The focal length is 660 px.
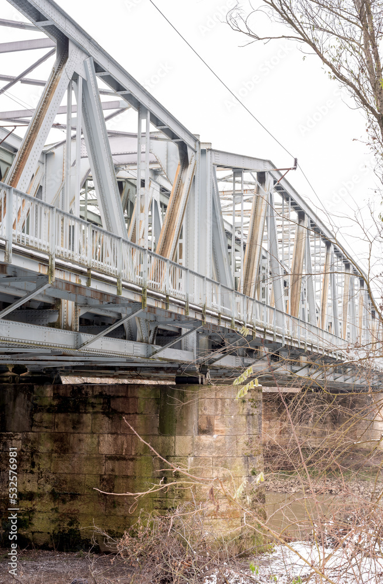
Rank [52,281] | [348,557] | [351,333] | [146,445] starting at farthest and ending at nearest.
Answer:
[351,333] → [146,445] → [52,281] → [348,557]

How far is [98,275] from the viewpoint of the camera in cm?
1030

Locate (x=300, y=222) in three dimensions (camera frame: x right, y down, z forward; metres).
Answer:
(4.91, -3.13, 29.62)

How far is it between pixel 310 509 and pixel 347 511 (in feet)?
1.92

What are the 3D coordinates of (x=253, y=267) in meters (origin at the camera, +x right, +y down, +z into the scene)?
(1.91, -0.77, 20.45)

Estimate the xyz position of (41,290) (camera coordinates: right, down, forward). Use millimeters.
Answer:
(-2053, -20, 9023)

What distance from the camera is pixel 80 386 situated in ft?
62.8

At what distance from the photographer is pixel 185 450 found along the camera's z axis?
17.3m

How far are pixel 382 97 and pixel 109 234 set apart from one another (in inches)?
197

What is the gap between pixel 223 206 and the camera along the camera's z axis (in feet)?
113

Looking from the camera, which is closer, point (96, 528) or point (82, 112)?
point (82, 112)

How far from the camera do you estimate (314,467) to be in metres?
8.35

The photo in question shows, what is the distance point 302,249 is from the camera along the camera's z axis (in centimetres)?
2625

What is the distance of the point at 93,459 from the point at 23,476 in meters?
2.25

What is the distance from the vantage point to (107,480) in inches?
719

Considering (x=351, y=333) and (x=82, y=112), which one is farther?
(x=351, y=333)

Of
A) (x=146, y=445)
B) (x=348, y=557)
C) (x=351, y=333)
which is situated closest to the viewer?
(x=348, y=557)

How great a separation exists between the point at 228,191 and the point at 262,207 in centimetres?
1252

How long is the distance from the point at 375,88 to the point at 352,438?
14.3ft

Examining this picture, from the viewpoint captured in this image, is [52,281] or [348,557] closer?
[348,557]

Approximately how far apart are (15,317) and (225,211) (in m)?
23.0

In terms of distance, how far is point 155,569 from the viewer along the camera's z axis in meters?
15.1

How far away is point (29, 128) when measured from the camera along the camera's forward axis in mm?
10289
